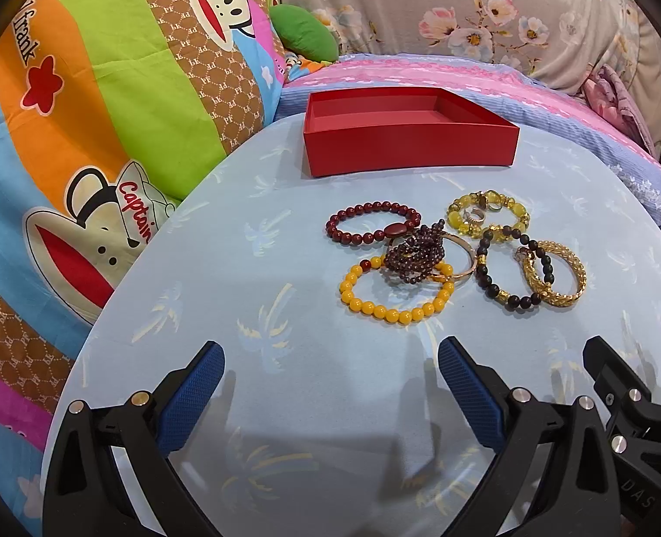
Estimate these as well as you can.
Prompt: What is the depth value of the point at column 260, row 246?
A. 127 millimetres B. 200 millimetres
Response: B

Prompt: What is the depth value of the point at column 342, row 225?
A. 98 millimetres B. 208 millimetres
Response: B

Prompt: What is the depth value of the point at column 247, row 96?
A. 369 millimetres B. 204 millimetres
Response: A

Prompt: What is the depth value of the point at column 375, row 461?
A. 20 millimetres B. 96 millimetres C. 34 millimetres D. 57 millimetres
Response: B

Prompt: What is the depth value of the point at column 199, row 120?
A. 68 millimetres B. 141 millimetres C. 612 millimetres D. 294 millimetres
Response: D

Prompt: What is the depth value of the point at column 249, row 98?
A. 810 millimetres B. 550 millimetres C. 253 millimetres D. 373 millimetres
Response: D

